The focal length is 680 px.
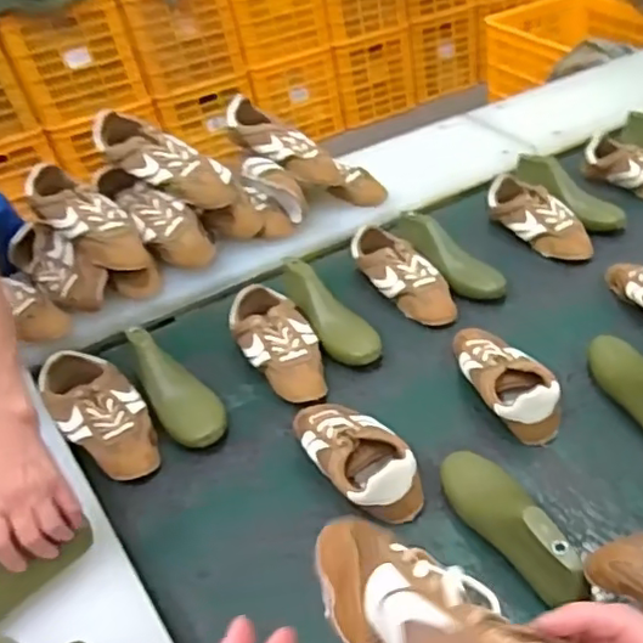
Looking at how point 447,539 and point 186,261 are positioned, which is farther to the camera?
point 186,261

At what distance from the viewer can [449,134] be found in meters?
1.558

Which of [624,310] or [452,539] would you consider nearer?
[452,539]

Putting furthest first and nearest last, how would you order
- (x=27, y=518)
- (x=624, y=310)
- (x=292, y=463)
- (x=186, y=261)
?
(x=186, y=261), (x=624, y=310), (x=292, y=463), (x=27, y=518)

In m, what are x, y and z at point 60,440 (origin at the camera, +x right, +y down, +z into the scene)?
(-0.328, 0.168, 0.974)

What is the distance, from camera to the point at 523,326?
3.513 feet

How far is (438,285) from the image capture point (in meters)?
1.113

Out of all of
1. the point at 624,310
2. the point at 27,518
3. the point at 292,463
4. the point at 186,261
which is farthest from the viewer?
the point at 186,261

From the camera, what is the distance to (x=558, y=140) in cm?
145.0

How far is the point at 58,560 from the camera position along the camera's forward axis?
0.768 metres

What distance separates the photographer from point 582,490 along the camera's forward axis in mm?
777

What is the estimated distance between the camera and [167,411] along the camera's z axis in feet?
3.232

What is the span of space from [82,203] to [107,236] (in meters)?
0.067

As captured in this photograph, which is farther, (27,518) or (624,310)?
(624,310)

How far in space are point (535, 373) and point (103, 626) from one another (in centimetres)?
58.8

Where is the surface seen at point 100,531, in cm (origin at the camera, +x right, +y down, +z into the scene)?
(-24.4, 24.8, 81.9)

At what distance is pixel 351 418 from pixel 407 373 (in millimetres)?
157

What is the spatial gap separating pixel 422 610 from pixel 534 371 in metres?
0.659

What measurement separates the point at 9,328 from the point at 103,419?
207mm

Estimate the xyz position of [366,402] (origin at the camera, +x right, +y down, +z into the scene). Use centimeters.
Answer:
(7.1, 12.2, 98.8)

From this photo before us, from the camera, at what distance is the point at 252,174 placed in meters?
1.347

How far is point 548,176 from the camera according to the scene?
1.295 m

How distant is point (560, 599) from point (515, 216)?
2.601 ft
